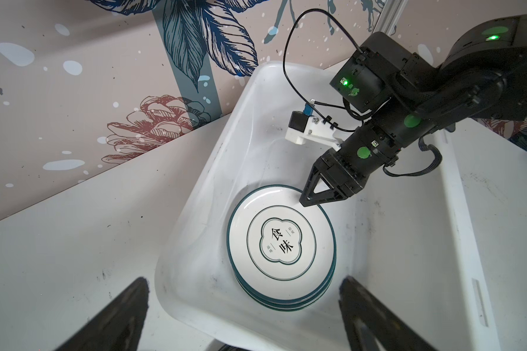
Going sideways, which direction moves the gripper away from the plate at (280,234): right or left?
Left
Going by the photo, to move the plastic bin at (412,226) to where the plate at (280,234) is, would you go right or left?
Left
